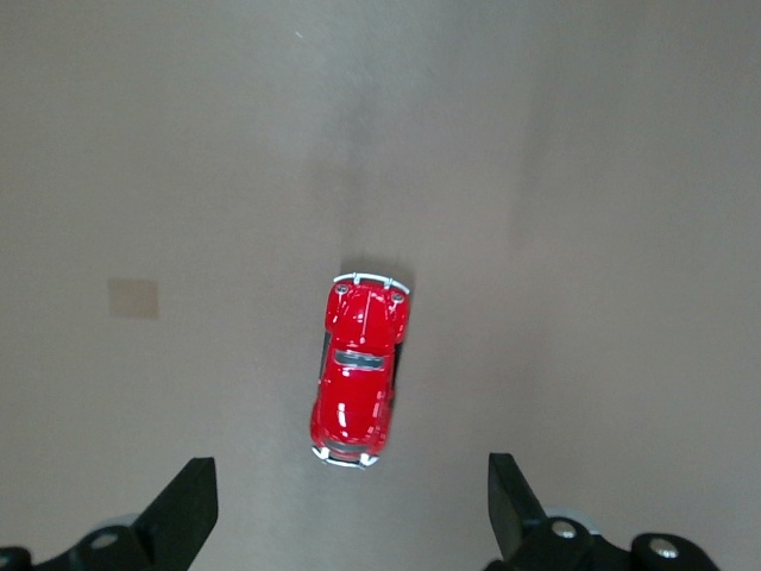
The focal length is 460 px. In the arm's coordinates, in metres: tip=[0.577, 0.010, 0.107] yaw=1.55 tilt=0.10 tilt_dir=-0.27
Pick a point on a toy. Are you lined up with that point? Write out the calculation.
Toy: at (359, 369)
Where the gripper would land: (368, 378)
Offset right in the picture ≈ -0.005 m
Offset up in the picture ≈ 0.005 m
Picture right, in the arm's axes = (cos(yaw), sin(yaw)) = (cos(1.55), sin(1.55)) = (0.021, 1.000)
Picture up, in the arm's axes = (-sin(yaw), cos(yaw)) = (-1.000, 0.021)
Move = offset right * picture right + offset up * picture up = -0.005 * (0.021, 1.000) + 0.005 * (-1.000, 0.021) = (-0.005, -0.005) m
New position = tip + move = (0.577, 0.010) + (-0.005, -0.005) = (0.572, 0.005) m
Distance to move = sqrt((-0.005)^2 + (-0.005)^2) = 0.007 m
Lined up (within 0.02 m)? 0.007 < 0.02, so yes
